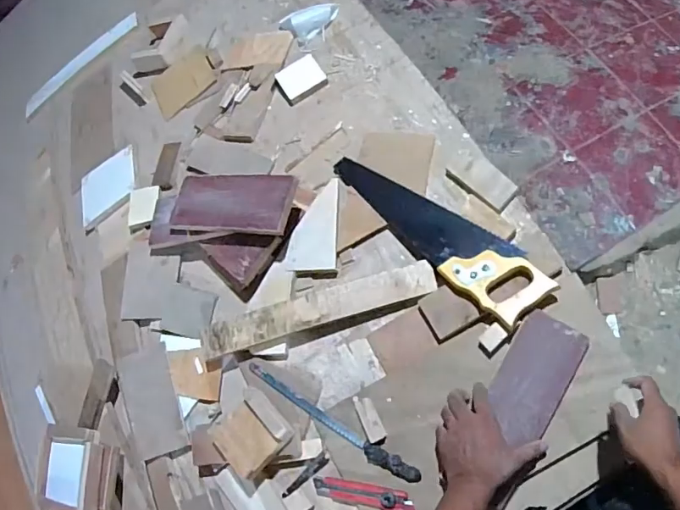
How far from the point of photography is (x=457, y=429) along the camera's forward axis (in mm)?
618

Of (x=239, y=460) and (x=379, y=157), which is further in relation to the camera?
(x=379, y=157)

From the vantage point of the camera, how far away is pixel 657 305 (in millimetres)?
1285

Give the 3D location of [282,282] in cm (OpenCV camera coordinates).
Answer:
(-9.4, 4.2, 84.2)

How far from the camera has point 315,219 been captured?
85.4cm

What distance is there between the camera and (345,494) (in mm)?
710

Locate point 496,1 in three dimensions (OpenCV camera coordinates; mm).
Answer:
(485, -936, 1666)

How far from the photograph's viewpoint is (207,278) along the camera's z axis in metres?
0.905

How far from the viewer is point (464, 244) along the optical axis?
29.98 inches

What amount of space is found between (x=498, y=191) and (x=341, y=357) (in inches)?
13.81

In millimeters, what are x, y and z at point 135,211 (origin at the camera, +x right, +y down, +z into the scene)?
(-407, -99, 974)

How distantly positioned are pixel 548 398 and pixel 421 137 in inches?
18.92

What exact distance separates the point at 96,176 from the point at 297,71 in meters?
0.491

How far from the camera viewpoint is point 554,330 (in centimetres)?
66.2

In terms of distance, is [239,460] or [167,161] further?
[167,161]

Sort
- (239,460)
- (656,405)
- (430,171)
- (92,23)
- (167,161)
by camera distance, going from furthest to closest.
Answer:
(92,23) → (167,161) → (430,171) → (239,460) → (656,405)

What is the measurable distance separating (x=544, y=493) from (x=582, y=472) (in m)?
0.064

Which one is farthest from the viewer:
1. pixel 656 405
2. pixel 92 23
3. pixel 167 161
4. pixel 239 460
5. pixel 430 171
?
pixel 92 23

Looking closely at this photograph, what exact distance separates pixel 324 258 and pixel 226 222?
176 mm

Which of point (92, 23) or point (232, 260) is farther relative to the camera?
point (92, 23)

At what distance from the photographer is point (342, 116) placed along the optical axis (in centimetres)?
93.5

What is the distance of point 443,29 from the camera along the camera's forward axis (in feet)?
5.473

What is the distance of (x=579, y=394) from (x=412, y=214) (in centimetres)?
37.5
